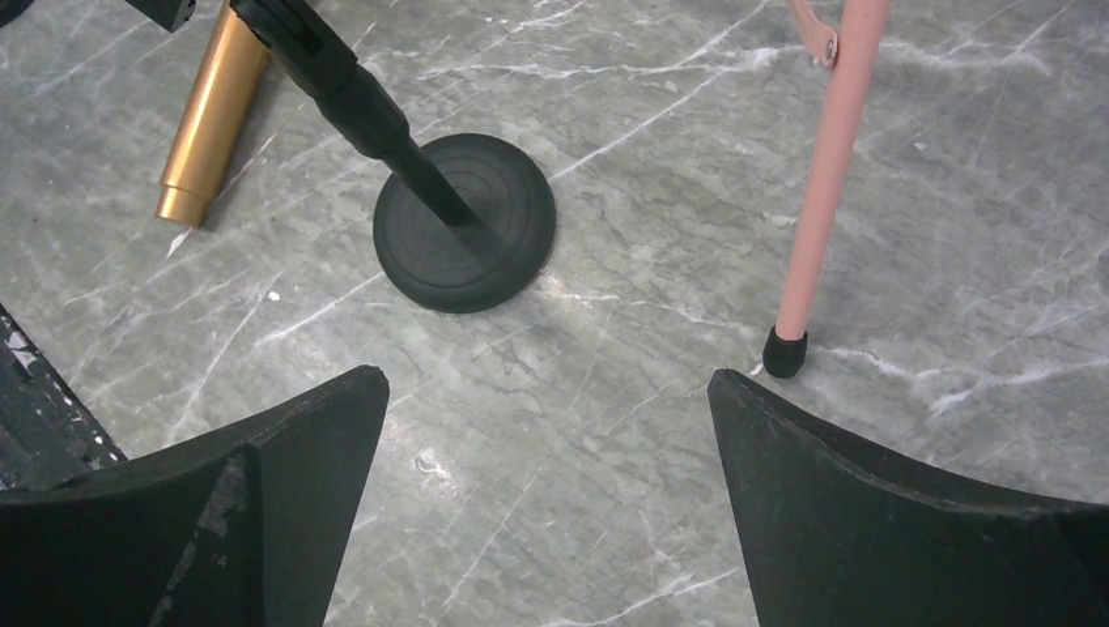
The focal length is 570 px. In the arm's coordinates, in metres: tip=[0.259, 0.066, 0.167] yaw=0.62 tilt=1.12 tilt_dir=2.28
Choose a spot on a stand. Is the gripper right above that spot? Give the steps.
Stand: at (463, 214)
Where the gripper would land: (607, 417)
Gap right in the image ~ -0.076 m
Gap up in the image ~ 0.111 m
Image right, in the arm's axes = (cos(yaw), sin(yaw)) = (cos(0.62), sin(0.62)) = (0.814, 0.581)
Image up, in the arm's axes = (-sin(yaw), cos(yaw)) = (-0.581, 0.814)
Move = gap right * image right + gap up * image up = -0.076 * (0.814, 0.581) + 0.111 * (-0.581, 0.814) = (-0.126, 0.046) m
New position = tip + move = (0.259, 0.066) + (-0.126, 0.046) = (0.133, 0.112) m
Distance to move = sqrt((-0.126)**2 + 0.046**2) = 0.134 m
Lined up (within 0.02 m)? 0.134 >= 0.02, so no
